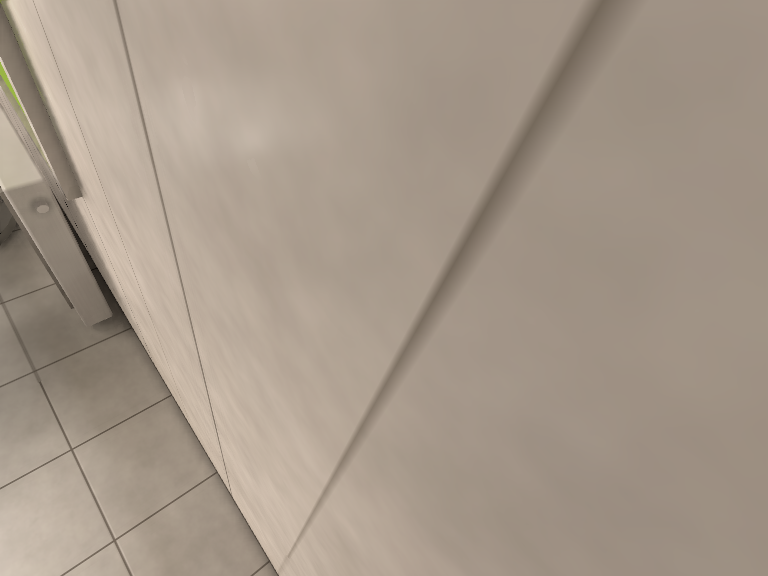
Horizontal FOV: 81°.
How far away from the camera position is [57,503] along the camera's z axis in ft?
4.816

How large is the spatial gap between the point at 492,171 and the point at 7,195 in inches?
59.31

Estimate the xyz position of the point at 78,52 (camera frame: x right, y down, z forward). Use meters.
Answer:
(-0.298, -0.229, 0.441)

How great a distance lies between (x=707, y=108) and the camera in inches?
3.11

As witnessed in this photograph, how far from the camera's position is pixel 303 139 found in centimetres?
18.8

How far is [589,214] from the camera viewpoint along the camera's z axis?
10.4 cm

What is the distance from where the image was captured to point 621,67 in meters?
0.087

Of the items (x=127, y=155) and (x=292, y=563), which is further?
(x=292, y=563)

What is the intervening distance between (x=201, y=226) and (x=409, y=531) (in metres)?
0.276

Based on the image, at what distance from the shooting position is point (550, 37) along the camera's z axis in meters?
0.094

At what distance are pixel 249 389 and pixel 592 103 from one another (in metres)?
0.483

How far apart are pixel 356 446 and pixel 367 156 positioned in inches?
8.36

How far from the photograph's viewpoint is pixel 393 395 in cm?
22.7

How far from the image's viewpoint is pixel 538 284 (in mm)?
125

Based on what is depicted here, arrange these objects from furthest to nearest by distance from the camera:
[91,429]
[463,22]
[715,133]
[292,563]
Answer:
[91,429] → [292,563] → [463,22] → [715,133]

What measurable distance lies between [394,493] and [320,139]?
0.724ft

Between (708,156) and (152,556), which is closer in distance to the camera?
(708,156)

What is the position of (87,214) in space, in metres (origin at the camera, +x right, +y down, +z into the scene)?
(-0.770, -0.191, 1.176)

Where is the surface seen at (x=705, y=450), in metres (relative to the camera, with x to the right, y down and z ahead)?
(0.076, 0.039, 0.108)

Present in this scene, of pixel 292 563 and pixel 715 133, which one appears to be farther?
pixel 292 563

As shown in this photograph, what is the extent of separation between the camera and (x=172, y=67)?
0.266 meters

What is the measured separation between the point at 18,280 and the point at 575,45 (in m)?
2.346

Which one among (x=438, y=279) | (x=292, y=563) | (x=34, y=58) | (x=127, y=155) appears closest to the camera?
(x=438, y=279)
